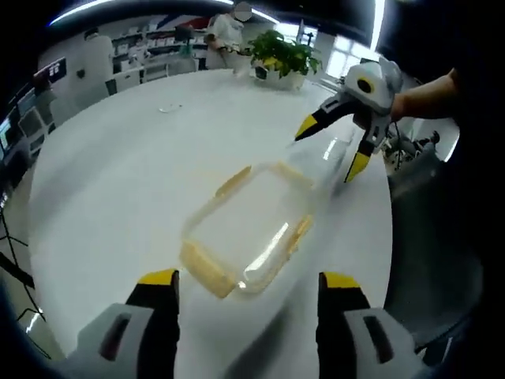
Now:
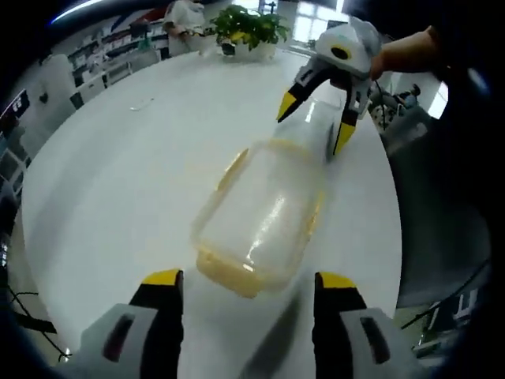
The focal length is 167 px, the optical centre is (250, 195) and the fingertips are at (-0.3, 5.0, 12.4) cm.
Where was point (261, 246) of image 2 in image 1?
[245, 257]
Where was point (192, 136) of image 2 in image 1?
[208, 147]
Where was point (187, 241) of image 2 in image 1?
[178, 236]
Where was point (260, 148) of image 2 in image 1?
[265, 169]
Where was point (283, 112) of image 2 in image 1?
[302, 131]
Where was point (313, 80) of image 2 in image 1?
[337, 109]
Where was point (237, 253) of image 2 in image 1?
[218, 255]
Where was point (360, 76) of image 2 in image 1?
[380, 112]
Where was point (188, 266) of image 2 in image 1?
[173, 257]
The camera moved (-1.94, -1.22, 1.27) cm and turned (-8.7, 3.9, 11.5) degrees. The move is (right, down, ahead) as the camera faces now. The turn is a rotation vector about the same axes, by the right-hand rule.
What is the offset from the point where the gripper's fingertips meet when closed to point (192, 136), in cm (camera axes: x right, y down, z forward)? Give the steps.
Match in image 1: (208, 147)
Lens distortion: too large to triangulate
Depth ≈ 24.3 cm
Right of the camera ≈ -9.1 cm
Down from the camera ≈ -9.5 cm
Offset = (right, down, depth) - fingertips = (-9.1, -9.5, 24.3) - (-0.3, 5.0, 12.4) = (-8.8, -14.5, 11.9) cm
If I closed now, would that point be between the fingertips? no
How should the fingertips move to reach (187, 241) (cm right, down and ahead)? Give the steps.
Match in image 1: (178, 236)
Lens distortion: too large to triangulate
Depth ≈ 15.4 cm
Right of the camera ≈ -6.3 cm
Down from the camera ≈ 4.5 cm
Offset = (right, down, depth) - fingertips = (-6.3, 4.5, 15.4) - (-0.3, 5.0, 12.4) = (-6.0, -0.5, 3.0) cm
If I closed now, would that point be between the fingertips? no
